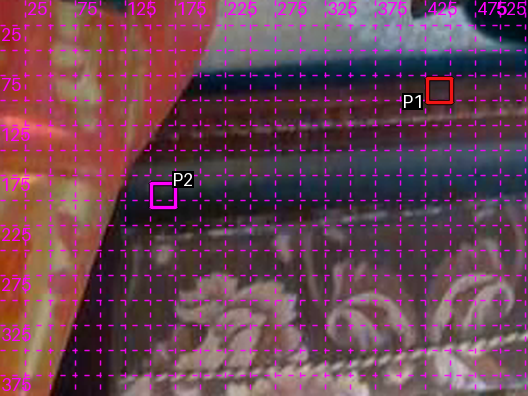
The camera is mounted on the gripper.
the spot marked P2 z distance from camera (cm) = 103.8
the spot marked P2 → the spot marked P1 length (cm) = 49.8
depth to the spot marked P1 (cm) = 101.9
